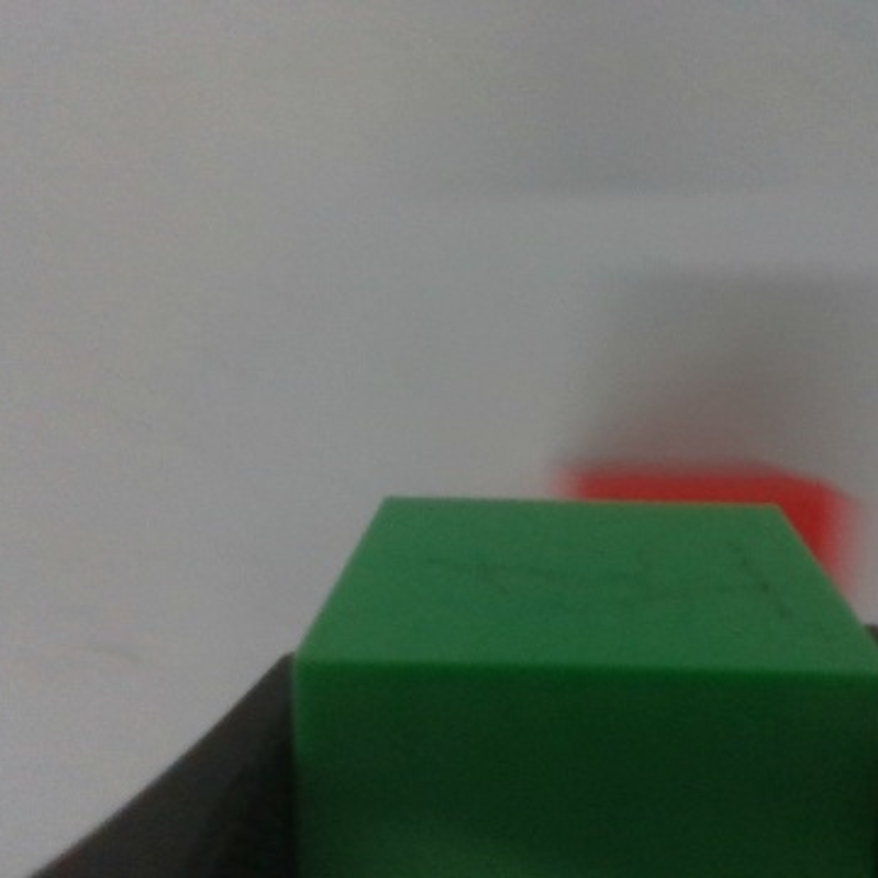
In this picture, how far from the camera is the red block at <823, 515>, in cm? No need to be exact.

roughly 26cm

